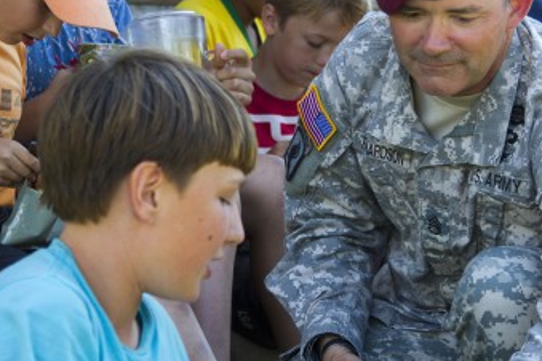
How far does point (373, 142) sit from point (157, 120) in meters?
1.34

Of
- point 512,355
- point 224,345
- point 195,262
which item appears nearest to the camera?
point 195,262

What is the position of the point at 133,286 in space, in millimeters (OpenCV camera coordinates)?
(-213, 165, 2194)

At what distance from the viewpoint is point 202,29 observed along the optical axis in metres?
3.66

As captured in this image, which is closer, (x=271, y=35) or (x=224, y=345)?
(x=224, y=345)

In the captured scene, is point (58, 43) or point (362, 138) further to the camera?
point (58, 43)

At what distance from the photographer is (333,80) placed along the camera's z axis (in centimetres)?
349

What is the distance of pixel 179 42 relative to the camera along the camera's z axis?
358 cm

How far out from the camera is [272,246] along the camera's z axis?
156 inches

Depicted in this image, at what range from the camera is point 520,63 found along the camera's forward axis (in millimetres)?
3277

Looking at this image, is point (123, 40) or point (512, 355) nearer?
point (512, 355)

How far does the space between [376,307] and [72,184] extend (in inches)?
57.6

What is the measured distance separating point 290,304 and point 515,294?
0.61 meters

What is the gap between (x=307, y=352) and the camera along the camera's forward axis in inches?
128

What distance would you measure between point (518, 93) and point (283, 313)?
1029mm

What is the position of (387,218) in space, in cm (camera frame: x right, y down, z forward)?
(29, 9, 352)

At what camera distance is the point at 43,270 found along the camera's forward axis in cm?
209

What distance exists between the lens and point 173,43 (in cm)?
356

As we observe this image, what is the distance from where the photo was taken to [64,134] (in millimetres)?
2146

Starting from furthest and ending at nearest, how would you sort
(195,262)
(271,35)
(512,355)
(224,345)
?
(271,35) > (224,345) > (512,355) > (195,262)

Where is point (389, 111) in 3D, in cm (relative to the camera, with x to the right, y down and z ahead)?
(28, -17, 339)

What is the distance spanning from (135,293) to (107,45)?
1.26m

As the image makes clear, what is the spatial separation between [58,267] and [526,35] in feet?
5.27
